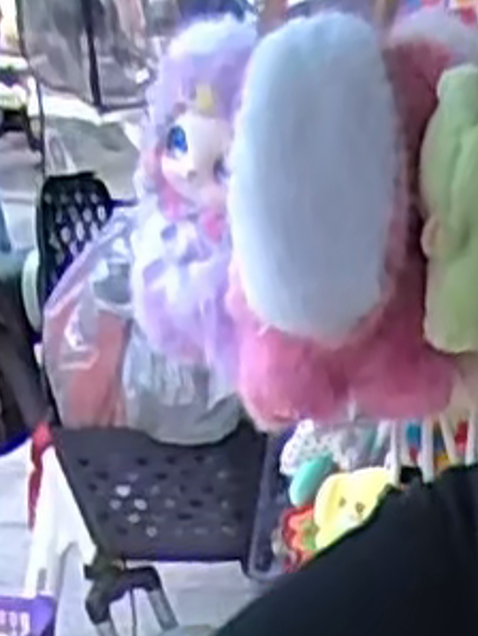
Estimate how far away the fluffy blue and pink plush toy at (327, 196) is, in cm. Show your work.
Edges: (338, 11), (335, 421)
True size ≈ 17.2 cm
Size in pixels = √((338 - 335)² + (421 - 11)²) = 410 px
Focal length ≈ 1420 px
Depth = focal length × true size / size in pixels = 1420 × 17.2 / 410 = 59.6 cm
